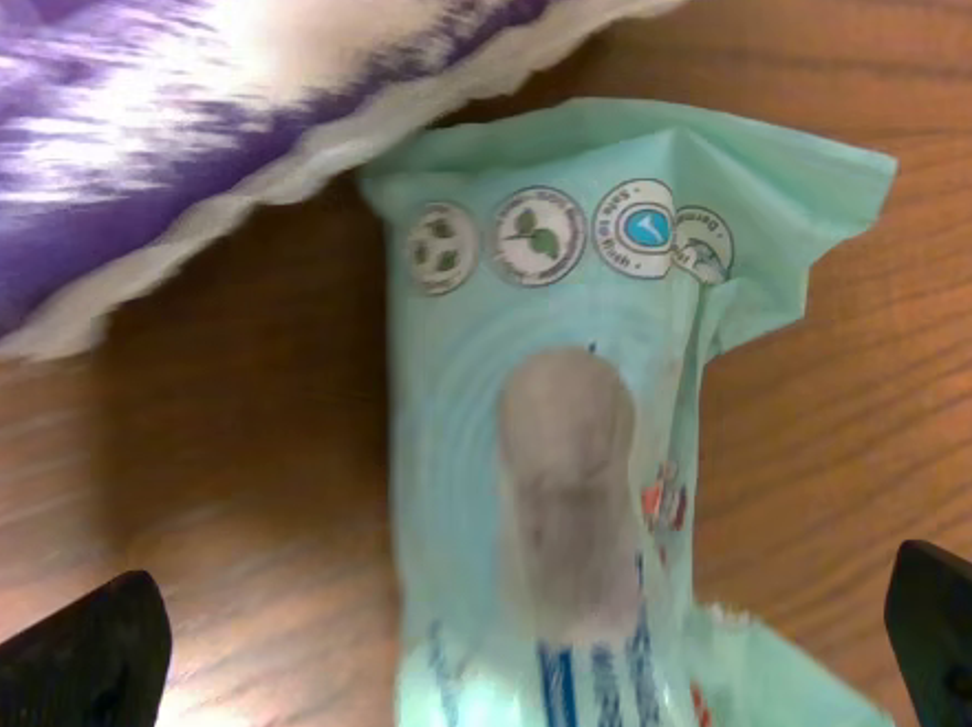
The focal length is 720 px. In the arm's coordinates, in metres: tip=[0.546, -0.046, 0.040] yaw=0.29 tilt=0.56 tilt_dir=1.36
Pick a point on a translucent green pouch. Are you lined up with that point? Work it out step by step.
Translucent green pouch: at (613, 228)
Where the gripper would land: (484, 600)
Error right in the image ≈ 0.020 m
Error up in the image ≈ 0.056 m
Image right, in the arm's axes = (cos(yaw), sin(yaw)) = (cos(0.29), sin(0.29)) = (0.958, 0.286)
Image up, in the arm's axes = (-sin(yaw), cos(yaw)) = (-0.286, 0.958)
Move = error right × image right + error up × image up = 0.020 × (0.958, 0.286) + 0.056 × (-0.286, 0.958) = (0.003, 0.059) m
Target = tip + move = (0.546, -0.046) + (0.003, 0.059) = (0.549, 0.013) m
Distance to move = √(0.003² + 0.059²) = 0.059 m
Lined up (within 0.02 m)? 0.059 ≥ 0.02, so no
